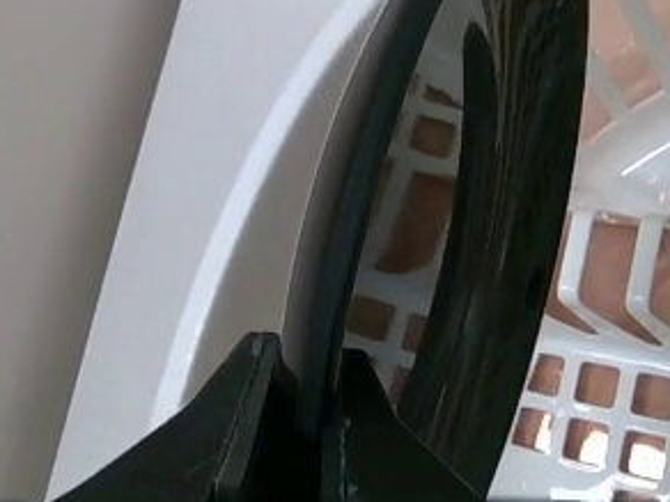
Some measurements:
> The point at (134, 370) is how far from the camera?
Approximately 0.470 m.
> How far apart, point to point, are the point at (120, 168) and the point at (572, 228)?
Approximately 0.277 m.
> Estimate the camera's range to the point at (120, 168).
Approximately 0.519 m.
> Distance between the point at (134, 370) and the point at (354, 33) please
Approximately 0.275 m.
> i need the depth for the point at (308, 289)
Approximately 0.108 m.
